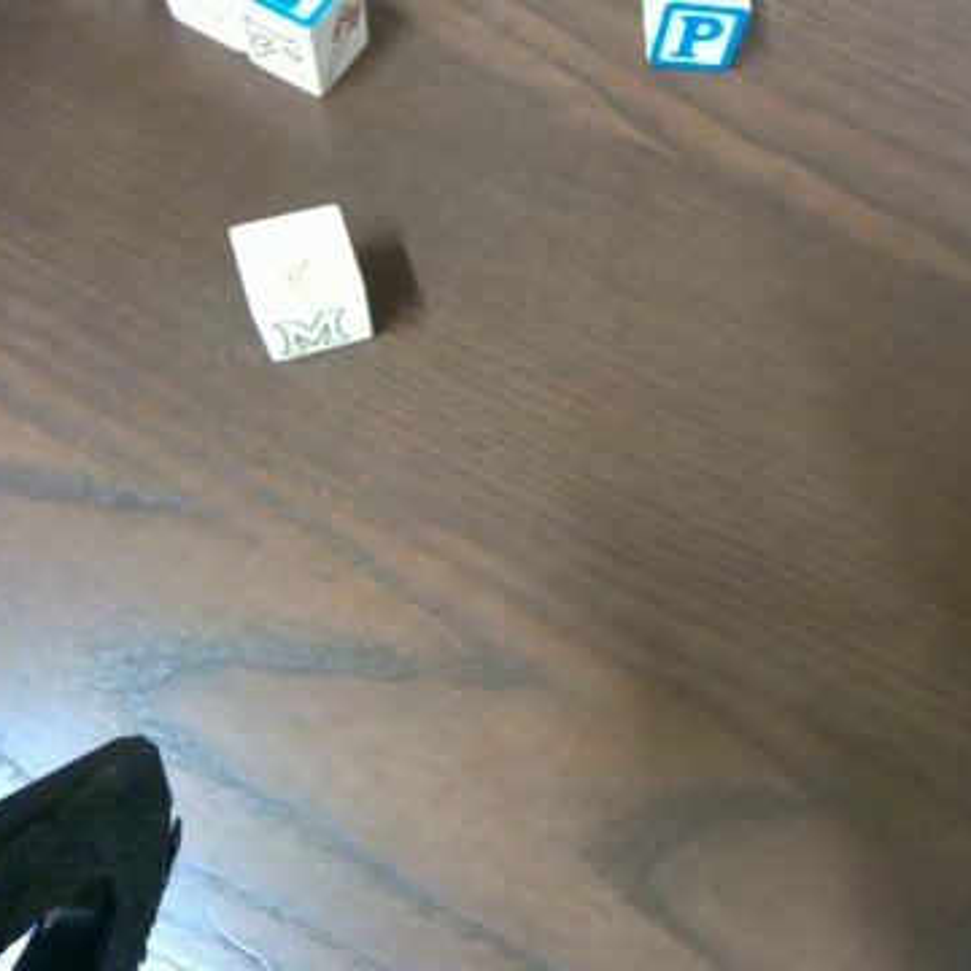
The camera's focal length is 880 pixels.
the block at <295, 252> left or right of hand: left
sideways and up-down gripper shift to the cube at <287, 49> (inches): left 3.7; up 3.2
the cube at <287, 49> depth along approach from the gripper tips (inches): 9.2
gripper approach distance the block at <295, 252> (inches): 6.7
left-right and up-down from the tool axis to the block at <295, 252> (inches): left 3.1; up 1.1
